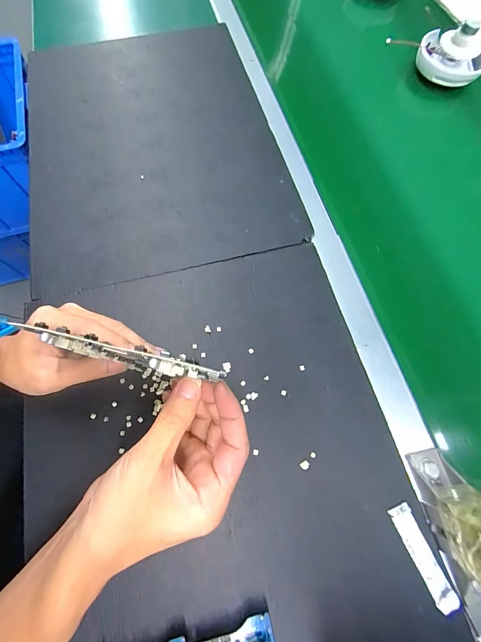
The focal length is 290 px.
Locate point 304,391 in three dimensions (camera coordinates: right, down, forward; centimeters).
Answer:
(6.5, 7.3, 32.9)

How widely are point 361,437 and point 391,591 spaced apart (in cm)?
12.2

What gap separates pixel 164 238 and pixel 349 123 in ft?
2.335

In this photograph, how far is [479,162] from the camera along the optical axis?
2.093ft

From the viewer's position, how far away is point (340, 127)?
31.66 inches

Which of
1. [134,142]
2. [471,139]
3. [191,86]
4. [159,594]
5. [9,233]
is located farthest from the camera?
[9,233]

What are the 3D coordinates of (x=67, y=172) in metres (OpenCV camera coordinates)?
(-0.247, -0.212, 0.375)

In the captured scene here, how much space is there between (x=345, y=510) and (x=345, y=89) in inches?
37.20

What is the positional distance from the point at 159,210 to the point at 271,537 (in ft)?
1.264

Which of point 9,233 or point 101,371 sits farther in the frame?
point 9,233

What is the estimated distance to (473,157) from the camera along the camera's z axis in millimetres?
637

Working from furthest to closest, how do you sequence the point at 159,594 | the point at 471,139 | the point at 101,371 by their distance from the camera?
the point at 471,139
the point at 159,594
the point at 101,371

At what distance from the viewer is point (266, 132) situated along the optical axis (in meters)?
0.451

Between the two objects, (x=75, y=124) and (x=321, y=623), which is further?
(x=75, y=124)

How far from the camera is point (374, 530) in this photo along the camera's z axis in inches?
11.82

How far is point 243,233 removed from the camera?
37.8 cm

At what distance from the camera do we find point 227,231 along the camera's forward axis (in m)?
0.376

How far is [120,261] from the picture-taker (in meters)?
0.349

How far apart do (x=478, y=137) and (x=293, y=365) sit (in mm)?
666

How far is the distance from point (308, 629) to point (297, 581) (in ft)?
0.101

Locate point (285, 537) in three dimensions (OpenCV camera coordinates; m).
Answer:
(0.039, 0.199, 0.297)

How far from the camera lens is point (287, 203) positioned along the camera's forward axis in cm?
40.4
